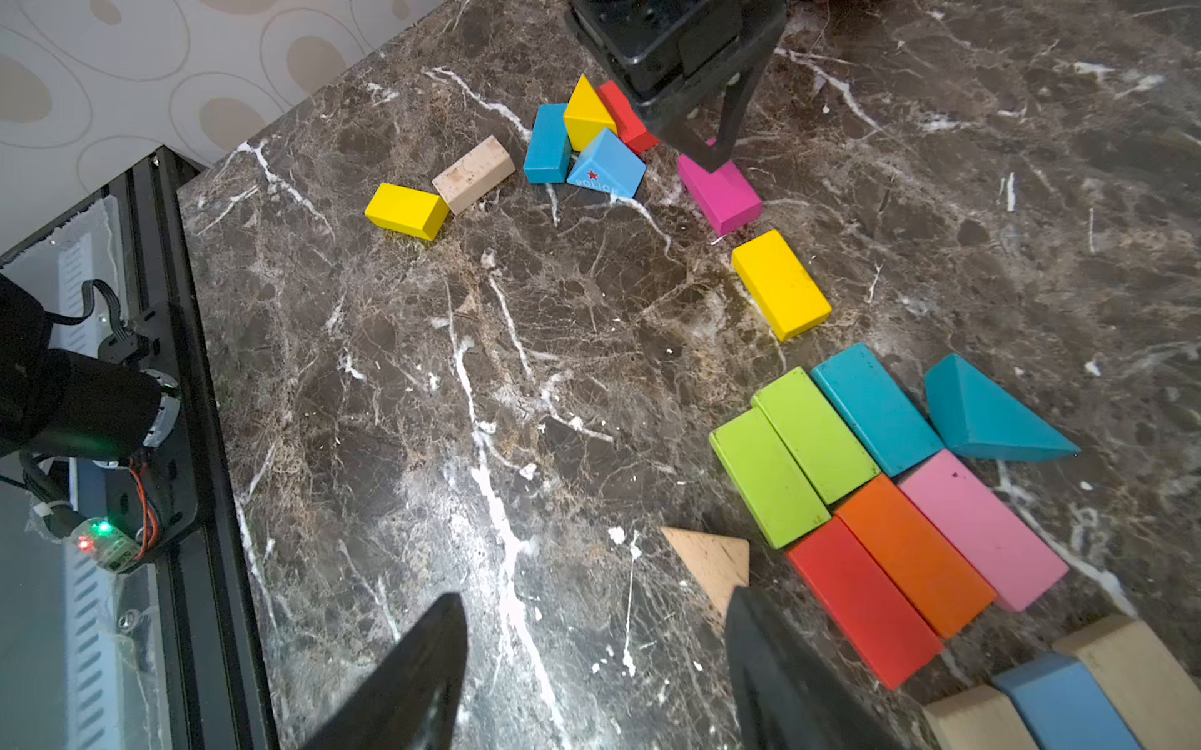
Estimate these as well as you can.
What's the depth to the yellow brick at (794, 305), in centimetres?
23.8 centimetres
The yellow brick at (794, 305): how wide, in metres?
0.032 metres
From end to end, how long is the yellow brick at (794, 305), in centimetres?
6.0 centimetres
